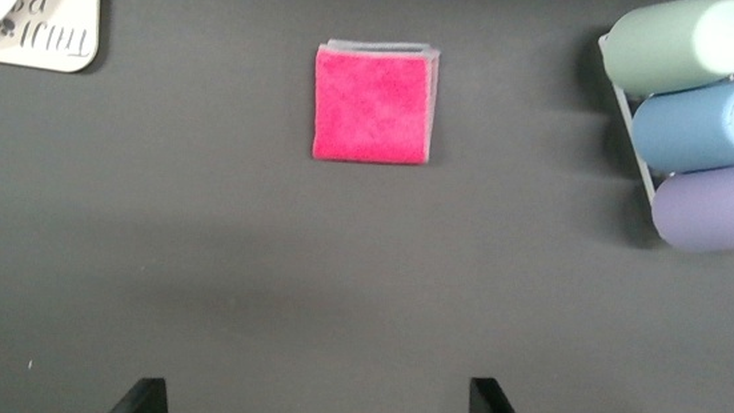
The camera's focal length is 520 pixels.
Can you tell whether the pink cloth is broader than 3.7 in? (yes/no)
yes
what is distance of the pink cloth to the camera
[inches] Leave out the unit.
20.6
